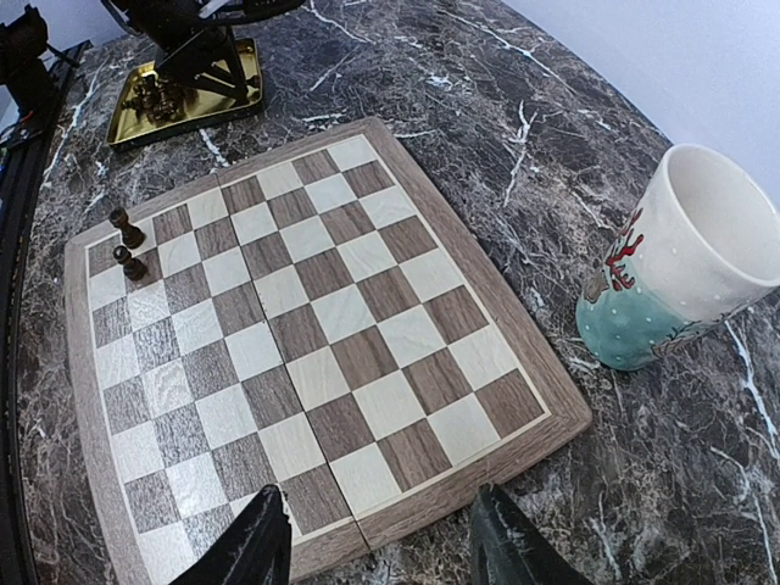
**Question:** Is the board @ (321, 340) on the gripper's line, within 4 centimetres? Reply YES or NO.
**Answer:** NO.

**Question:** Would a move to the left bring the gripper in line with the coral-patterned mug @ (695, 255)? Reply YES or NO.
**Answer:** NO.

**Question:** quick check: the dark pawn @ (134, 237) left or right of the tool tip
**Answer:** Left, I think.

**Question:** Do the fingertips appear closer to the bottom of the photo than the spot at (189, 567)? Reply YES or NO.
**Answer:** NO.

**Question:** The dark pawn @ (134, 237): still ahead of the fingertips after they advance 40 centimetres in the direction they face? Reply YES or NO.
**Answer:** NO.

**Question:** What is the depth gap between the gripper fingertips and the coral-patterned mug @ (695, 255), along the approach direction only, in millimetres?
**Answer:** Around 82 millimetres forward.

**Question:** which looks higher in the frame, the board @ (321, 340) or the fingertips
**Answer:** In the frame, the board @ (321, 340) appears higher than the fingertips.

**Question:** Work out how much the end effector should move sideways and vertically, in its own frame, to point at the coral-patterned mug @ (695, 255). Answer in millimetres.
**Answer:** Go 141 millimetres right and 38 millimetres up.

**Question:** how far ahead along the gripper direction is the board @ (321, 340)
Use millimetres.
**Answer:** Something like 141 millimetres.

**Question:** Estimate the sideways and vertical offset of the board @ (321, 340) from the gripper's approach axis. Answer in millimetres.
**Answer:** You'd move 34 millimetres left and 40 millimetres down.

